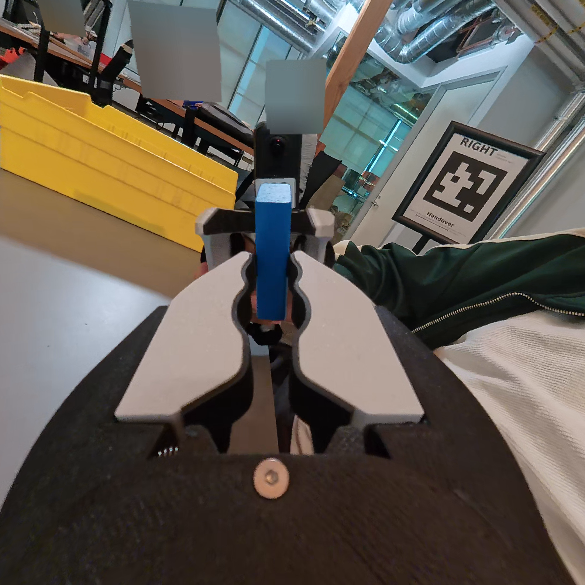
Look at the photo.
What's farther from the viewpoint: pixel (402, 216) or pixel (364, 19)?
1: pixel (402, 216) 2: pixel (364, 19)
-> 2
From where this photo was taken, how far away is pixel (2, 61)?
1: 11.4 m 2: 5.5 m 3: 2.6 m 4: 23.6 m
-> 3
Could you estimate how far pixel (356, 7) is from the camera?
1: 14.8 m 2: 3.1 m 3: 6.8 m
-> 2
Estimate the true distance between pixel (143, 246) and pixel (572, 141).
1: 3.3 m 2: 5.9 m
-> 1
